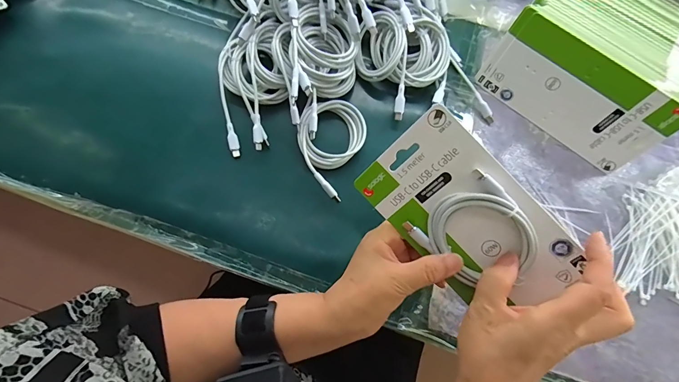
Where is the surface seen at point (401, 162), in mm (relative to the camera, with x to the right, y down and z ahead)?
(52, -24, 294)

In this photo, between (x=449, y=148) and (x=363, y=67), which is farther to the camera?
(x=363, y=67)

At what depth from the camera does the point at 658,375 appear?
0.351m

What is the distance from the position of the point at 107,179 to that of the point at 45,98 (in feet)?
0.428

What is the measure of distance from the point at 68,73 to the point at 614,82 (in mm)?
621

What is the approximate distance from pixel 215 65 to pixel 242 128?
0.088 metres

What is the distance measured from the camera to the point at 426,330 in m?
0.363

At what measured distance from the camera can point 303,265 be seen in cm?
38.0

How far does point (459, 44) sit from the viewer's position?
1.529 feet

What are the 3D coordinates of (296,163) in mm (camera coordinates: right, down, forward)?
(-50, -33, 415)

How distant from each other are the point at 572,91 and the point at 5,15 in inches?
27.49

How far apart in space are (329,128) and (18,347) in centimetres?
33.6

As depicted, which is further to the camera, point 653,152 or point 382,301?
point 653,152

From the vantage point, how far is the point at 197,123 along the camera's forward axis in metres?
0.425

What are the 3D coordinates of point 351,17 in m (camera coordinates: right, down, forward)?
(0.014, -0.197, 0.402)

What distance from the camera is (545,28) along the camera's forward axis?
0.369 meters

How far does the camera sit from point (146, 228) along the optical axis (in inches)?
15.34

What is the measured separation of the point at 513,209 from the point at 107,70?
48.1 cm

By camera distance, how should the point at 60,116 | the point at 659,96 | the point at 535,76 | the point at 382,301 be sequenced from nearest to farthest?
the point at 382,301
the point at 659,96
the point at 535,76
the point at 60,116

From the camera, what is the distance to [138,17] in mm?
478

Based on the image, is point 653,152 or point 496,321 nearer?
point 496,321

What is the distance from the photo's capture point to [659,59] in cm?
34.8

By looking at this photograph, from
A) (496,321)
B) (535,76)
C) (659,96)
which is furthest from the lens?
(535,76)
